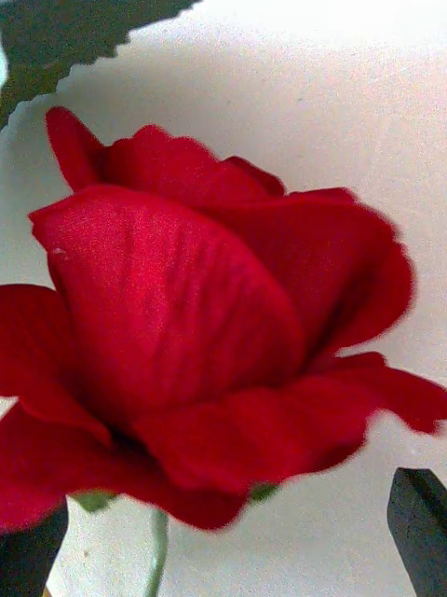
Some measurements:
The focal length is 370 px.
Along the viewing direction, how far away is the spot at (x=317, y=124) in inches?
4.3 in.

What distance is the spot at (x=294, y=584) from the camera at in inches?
4.5 in.

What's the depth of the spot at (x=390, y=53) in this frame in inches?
4.2 in.

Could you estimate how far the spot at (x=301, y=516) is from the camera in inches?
4.5 in.

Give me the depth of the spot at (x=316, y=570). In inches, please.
4.5 in.

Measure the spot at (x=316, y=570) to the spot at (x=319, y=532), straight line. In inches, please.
0.5 in.

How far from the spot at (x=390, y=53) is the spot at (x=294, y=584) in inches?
6.5 in.

